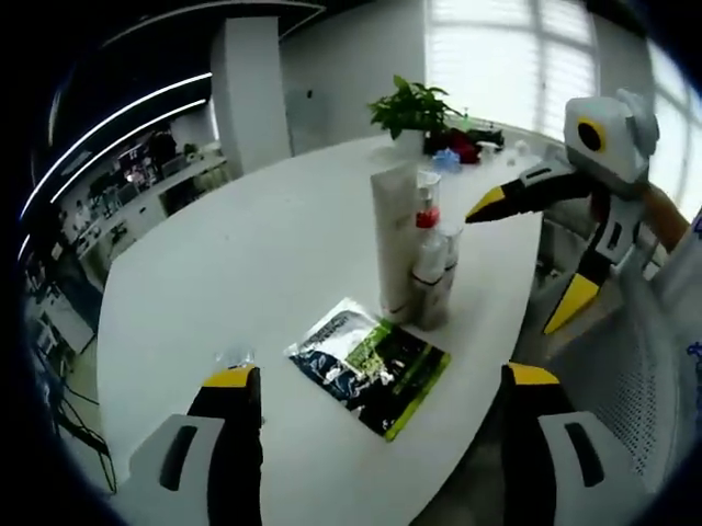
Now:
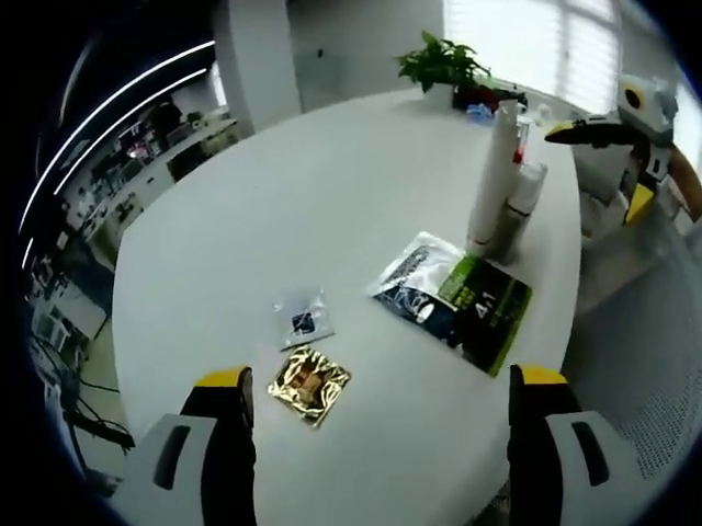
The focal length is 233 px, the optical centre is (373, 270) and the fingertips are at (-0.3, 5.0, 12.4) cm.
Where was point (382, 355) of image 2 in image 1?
[290, 409]
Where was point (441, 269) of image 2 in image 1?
[354, 335]
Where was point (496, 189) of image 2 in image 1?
[397, 259]
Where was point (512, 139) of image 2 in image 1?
[420, 204]
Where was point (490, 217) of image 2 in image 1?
[397, 287]
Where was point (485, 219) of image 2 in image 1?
[392, 289]
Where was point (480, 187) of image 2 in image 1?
[378, 261]
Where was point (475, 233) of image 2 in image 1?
[387, 302]
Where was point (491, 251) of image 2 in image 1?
[406, 318]
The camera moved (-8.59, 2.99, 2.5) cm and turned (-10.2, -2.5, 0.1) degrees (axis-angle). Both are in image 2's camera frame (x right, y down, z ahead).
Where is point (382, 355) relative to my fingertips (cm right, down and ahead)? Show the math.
Match in image 1: (290, 409)
Lens distortion: too large to triangulate
Depth ≈ 20.3 cm
Right of the camera ≈ 0.8 cm
Down from the camera ≈ 7.8 cm
From the fingertips = (right, down, depth) - fingertips = (0.8, 7.8, 20.3) - (-0.3, 5.0, 12.4) = (1.1, 2.8, 7.9) cm
Between the fingers? no
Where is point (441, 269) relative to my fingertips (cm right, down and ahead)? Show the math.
Match in image 1: (354, 335)
Lens distortion: small
With the camera's turn undone = (354, 335) rotated by (10.2, 2.5, -0.1) degrees = (365, 292)
Shift in x = 365 - 441 = -76 px
Pixels from centre = 365 - 373 = -8 px
Depth = (focal length × move right - pixels from centre × move ahead) / shift = (233 × (-8.59) - (-8) × 2.5) / (-76) = (-2001.47 - (-20)) / (-76) = -1981.47 / (-76) = 26.1 cm
Right of the camera ≈ 7.8 cm
Down from the camera ≈ -0.1 cm
From the fingertips = (right, down, depth) - fingertips = (7.8, -0.1, 26.1) - (-0.3, 5.0, 12.4) = (8.1, -5.1, 13.7) cm
Between the fingers? no
